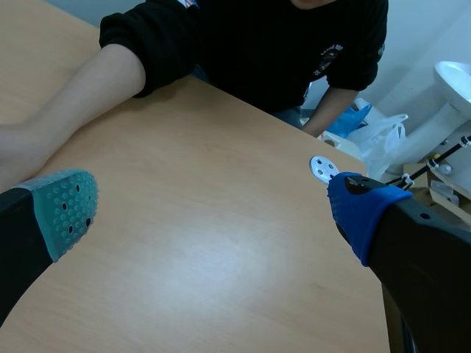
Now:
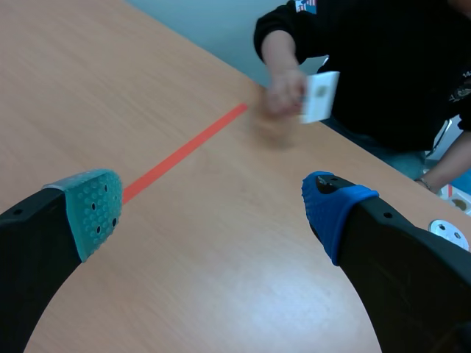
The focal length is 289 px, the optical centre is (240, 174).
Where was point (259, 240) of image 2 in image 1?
[160, 207]
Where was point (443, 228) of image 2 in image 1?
[320, 162]
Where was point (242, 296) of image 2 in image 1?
[153, 265]
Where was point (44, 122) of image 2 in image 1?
out of view
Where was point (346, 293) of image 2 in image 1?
[252, 237]
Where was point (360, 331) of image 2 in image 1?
[269, 265]
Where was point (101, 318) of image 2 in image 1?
out of view
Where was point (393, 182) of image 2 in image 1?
[277, 130]
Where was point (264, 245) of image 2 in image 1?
[167, 210]
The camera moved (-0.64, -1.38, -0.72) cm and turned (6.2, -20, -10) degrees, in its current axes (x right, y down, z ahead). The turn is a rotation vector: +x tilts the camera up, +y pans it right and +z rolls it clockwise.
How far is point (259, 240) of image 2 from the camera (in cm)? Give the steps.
Match in image 1: (160, 207)
Lens distortion: small
With the camera's turn undone = (160, 207) rotated by (-6.2, 20, 10) degrees = (255, 232)
Disparity in y = 232 - 240 = -8 px, too small to triangulate
Depth by eye ~ 43.2 cm
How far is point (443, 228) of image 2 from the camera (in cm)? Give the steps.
Match in image 1: (320, 162)
Lens distortion: small
With the camera's turn undone = (320, 162) rotated by (-6.2, 20, 10) degrees = (444, 221)
Disparity in y = 221 - 228 = -7 px, too small to triangulate
Depth by eye ~ 53.9 cm
